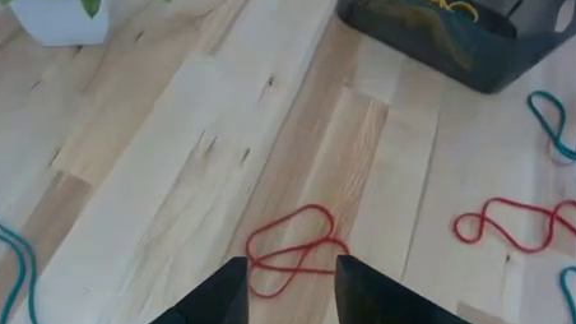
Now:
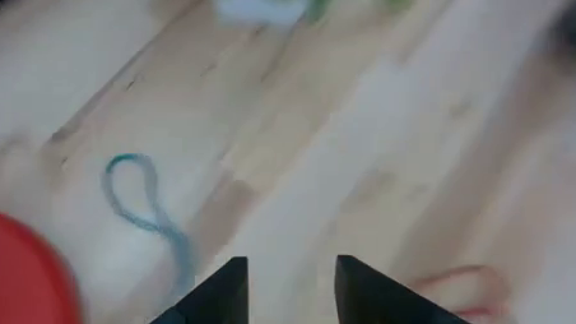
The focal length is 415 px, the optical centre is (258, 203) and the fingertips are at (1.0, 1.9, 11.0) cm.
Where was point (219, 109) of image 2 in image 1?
[44, 121]
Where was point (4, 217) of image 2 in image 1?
out of view
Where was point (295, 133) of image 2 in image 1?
[121, 128]
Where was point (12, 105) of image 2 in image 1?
out of view
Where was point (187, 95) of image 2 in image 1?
[12, 114]
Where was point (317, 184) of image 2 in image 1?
[148, 167]
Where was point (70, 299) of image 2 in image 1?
out of view
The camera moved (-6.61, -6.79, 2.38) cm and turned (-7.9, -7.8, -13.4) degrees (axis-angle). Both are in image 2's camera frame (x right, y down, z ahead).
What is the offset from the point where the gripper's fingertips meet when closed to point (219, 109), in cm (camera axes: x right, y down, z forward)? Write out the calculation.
Match in image 1: (44, 121)
Lens distortion: small
Without the rotation = (44, 121) rotated by (7.9, 7.8, 13.4) degrees = (134, 25)
Parallax in x = 134 - 219 = -85 px
Pixels from centre = 134 - 258 = -124 px
Depth = (focal length * move right - pixels from centre * move ahead) / parallax = (415 * (-6.61) - (-124) * 2.38) / (-85) = (-2743.15 - (-295.12)) / (-85) = -2448.03 / (-85) = 28.8 cm
Right of the camera = (x - centre x) * depth / focal length = (219 - 258) * 28.8 / 415 = -2.7 cm
Down from the camera = (y - centre y) * depth / focal length = (109 - 203) * 28.8 / 415 = -6.5 cm
From the fingertips = (right, down, depth) - fingertips = (-2.7, -6.5, 28.8) - (1.0, 1.9, 11.0) = (-3.7, -8.4, 17.8) cm
Is that point where the fingertips would close? no
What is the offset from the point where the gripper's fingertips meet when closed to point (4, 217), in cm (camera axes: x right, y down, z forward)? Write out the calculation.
Match in image 1: out of view, so can't triangulate
Depth by eye ~ 22.9 cm
Right of the camera ~ -14.2 cm
Down from the camera ~ 0.8 cm
From the fingertips = (right, down, depth) - fingertips = (-14.2, 0.8, 22.9) - (1.0, 1.9, 11.0) = (-15.2, -1.1, 11.9) cm
Is that point where the fingertips would close? no
